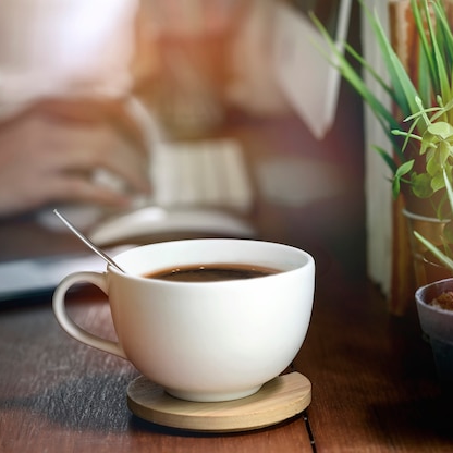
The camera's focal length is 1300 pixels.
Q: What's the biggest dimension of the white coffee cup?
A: approx. 0.118 m
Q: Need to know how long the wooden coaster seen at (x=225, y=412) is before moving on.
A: approx. 0.086 m
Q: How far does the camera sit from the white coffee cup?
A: approx. 0.589 m
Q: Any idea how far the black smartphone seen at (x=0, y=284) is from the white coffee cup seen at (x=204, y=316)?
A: approx. 0.329 m
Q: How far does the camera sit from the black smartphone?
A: approx. 0.887 m
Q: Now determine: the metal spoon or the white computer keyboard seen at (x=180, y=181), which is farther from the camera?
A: the white computer keyboard
